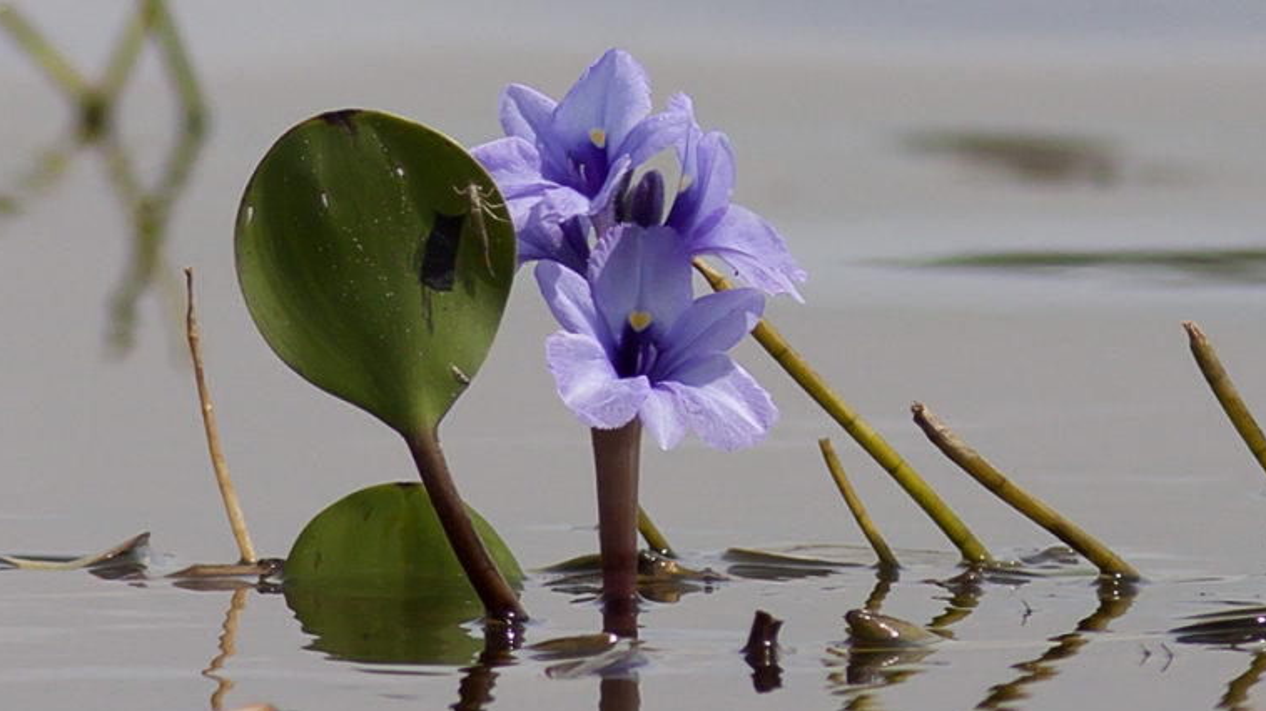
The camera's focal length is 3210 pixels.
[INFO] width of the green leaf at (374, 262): 6 centimeters.
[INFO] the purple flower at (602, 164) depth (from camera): 76 centimeters.
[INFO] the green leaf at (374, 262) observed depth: 75 centimeters.
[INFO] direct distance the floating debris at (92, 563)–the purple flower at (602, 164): 20 centimeters.
